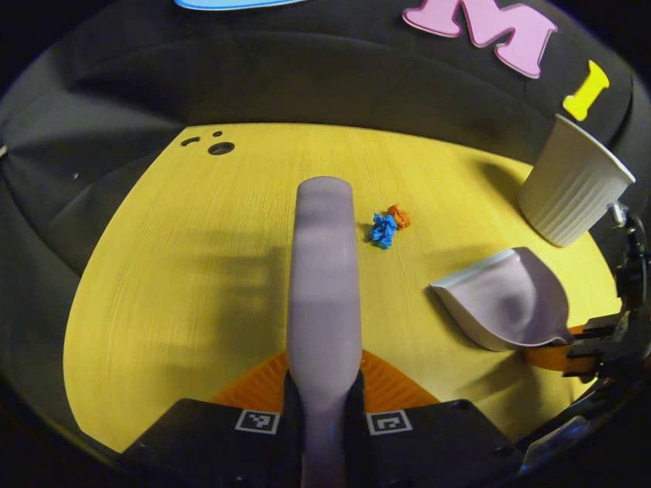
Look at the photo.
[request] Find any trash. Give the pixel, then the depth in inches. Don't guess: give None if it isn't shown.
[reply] (387,224), 11.8 inches
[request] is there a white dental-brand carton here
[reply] No.
